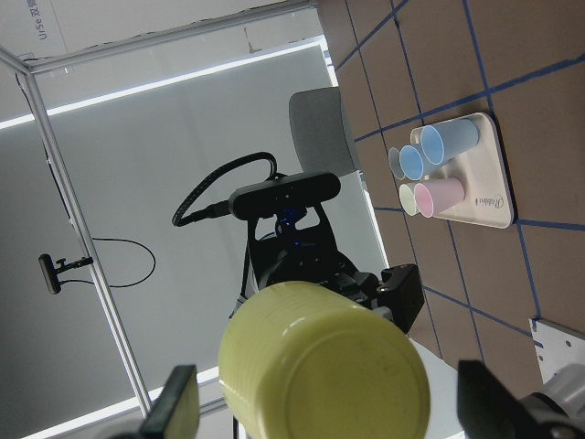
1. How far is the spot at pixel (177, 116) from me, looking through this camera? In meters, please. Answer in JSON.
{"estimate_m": 2.231}
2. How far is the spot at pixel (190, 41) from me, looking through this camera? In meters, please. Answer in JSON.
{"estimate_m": 1.392}
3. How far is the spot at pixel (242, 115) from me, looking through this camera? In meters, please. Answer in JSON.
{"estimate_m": 2.284}
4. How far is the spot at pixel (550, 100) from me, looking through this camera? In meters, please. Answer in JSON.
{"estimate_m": 0.617}
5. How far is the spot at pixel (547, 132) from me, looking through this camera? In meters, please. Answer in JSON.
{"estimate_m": 0.639}
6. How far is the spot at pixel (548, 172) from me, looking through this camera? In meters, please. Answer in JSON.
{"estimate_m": 0.664}
